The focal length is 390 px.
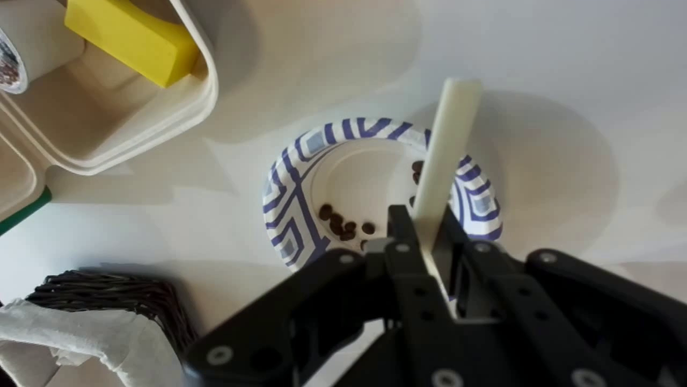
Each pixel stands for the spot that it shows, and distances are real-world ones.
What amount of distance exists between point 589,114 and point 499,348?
7.16 inches

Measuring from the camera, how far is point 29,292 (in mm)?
441

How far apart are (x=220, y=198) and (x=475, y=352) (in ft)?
0.839

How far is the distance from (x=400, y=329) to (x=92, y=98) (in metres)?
0.281

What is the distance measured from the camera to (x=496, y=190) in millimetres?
254

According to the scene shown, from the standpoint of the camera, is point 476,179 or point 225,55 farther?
point 225,55

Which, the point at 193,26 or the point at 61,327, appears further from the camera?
the point at 61,327

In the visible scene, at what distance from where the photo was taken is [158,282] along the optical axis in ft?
1.201

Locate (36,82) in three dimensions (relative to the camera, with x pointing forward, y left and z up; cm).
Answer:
(25.3, 19.8, 7.2)

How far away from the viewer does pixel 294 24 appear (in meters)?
0.224

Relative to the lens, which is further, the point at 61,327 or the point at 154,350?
the point at 154,350

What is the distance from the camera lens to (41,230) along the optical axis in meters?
0.374

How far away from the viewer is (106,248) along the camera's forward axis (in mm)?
369

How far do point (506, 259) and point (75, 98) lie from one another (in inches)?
11.38

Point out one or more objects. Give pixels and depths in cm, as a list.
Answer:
- yellow block (134, 43): 21.3 cm
- dark wicker basket (118, 293): 35.4 cm
- white spoon (448, 152): 14.1 cm
- food box (209, 91): 21.3 cm
- patterned bowl (293, 242): 27.5 cm

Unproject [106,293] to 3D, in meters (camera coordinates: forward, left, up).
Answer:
(0.354, 0.216, -0.088)

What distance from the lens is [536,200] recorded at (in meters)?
0.252

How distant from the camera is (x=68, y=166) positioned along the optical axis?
26.1cm
